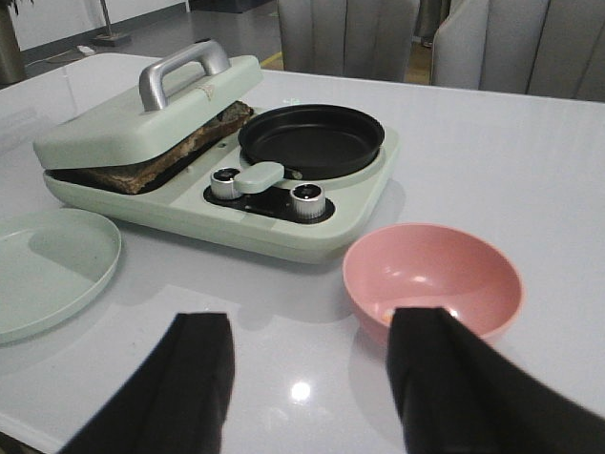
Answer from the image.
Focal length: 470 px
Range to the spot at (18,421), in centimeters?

~33.2 cm

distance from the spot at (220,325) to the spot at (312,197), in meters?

~0.319 m

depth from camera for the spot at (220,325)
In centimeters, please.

~10.0 cm

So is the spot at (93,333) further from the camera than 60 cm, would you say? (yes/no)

No

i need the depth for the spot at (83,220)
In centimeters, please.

~50.3 cm

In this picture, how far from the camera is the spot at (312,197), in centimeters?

~41.5 cm

